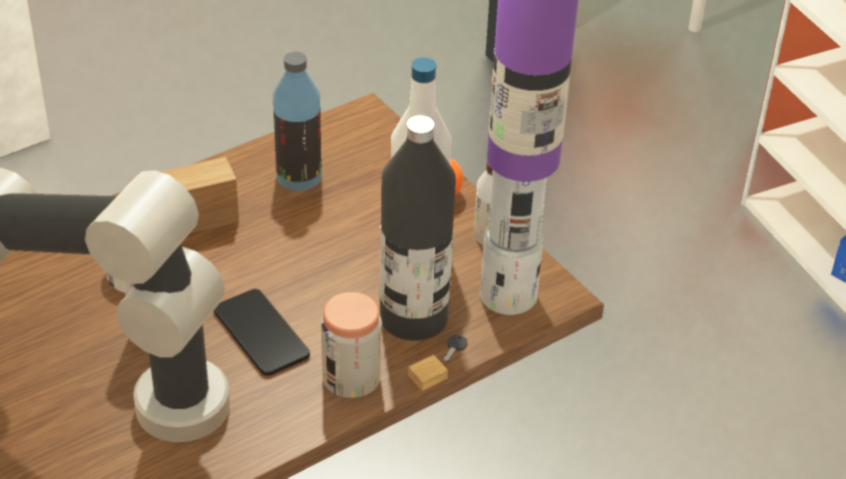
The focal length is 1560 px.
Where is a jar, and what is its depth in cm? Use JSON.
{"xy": [351, 344], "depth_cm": 182.0}
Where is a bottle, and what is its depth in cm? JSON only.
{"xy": [297, 126], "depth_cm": 209.4}
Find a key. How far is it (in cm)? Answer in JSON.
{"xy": [455, 345], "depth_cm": 195.4}
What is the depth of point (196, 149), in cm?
325.7
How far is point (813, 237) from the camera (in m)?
3.084
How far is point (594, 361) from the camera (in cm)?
284.0
